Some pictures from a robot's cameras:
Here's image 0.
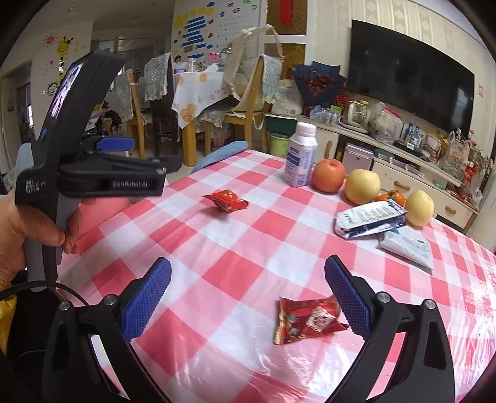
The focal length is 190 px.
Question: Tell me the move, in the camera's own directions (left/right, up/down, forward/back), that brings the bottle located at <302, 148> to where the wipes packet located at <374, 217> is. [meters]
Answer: right by 0.108; down by 0.131; back by 0.082

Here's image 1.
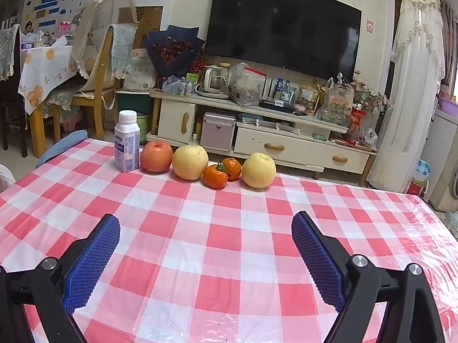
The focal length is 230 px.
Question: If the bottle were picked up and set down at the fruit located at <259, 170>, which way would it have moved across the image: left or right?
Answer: right

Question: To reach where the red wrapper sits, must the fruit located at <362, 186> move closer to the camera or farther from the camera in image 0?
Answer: closer

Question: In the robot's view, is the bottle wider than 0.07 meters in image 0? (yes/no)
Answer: No

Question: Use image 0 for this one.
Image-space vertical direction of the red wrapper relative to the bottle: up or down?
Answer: down

